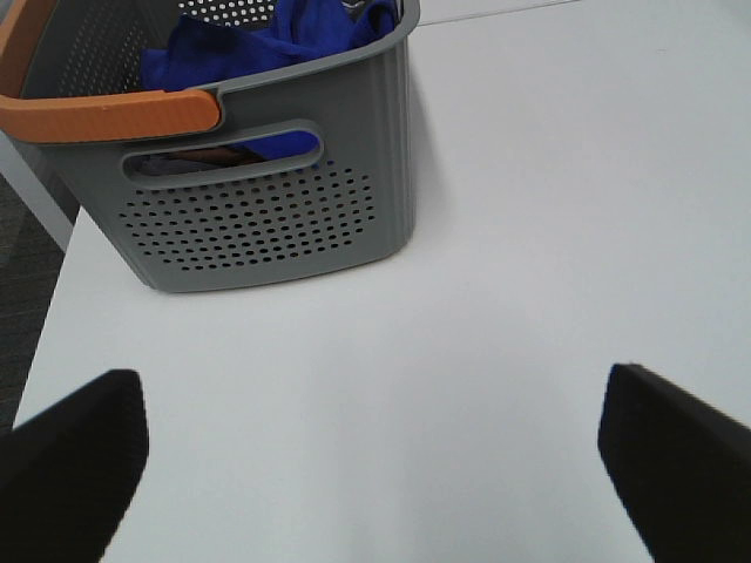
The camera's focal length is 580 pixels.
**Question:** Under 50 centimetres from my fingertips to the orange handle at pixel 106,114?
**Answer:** yes

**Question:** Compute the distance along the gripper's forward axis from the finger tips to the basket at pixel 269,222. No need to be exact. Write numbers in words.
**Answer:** twenty-eight centimetres

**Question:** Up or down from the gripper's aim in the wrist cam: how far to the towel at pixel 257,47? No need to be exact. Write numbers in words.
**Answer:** up six centimetres

